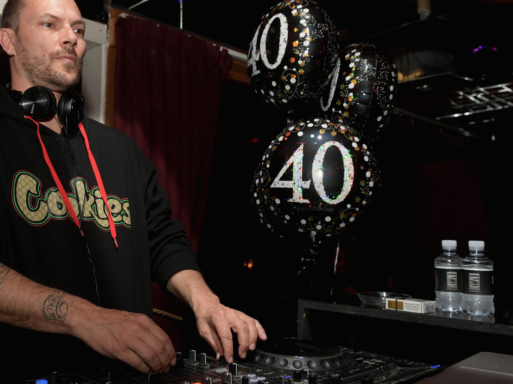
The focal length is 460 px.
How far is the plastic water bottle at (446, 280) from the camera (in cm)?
148.1
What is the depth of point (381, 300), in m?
1.56
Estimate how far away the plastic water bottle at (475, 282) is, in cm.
139.9
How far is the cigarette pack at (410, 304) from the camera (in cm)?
138.2
